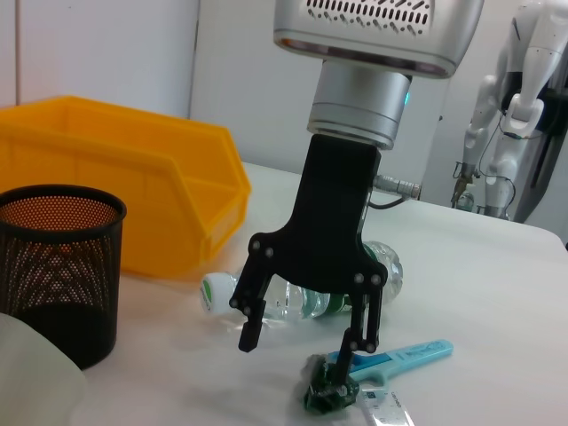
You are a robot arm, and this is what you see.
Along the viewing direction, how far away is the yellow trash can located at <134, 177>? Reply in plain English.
44.8 centimetres or so.
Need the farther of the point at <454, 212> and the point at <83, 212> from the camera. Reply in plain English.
the point at <454, 212>
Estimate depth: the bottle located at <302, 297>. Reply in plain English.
Depth: 43.0 centimetres.
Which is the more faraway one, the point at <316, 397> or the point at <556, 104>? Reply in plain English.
I'd go with the point at <556, 104>.
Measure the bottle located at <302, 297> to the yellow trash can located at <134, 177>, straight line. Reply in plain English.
Somewhere around 16.9 centimetres.
